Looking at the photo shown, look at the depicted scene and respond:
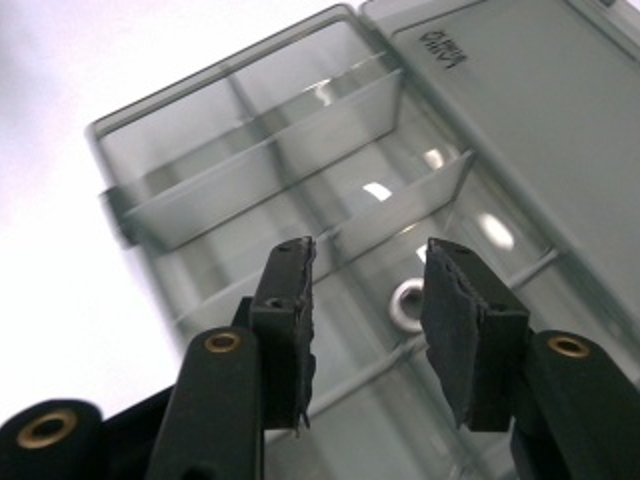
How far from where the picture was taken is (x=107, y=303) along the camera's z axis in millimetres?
203

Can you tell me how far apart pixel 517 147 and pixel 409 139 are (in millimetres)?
52

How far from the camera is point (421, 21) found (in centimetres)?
24.3

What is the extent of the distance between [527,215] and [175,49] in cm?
21.6

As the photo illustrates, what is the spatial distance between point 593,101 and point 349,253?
0.15 metres

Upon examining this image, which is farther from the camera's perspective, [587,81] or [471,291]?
[587,81]

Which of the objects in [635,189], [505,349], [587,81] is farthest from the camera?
[587,81]

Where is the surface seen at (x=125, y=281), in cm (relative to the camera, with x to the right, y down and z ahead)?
(-9.2, 1.9, 20.6)

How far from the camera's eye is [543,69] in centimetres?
22.5

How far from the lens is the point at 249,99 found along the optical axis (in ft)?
0.67

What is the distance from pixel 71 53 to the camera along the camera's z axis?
0.27 meters

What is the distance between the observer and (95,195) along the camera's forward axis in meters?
0.23

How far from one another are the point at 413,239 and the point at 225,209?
0.09 meters

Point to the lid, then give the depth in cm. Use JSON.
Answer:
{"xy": [565, 151], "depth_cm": 20.7}

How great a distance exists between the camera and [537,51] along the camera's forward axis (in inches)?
9.04

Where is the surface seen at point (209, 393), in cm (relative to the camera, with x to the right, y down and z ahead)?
(-1.4, 2.0, 5.6)

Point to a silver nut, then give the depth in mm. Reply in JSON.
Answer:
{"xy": [407, 301], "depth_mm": 184}

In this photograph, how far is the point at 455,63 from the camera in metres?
0.23

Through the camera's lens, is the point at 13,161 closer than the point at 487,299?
No
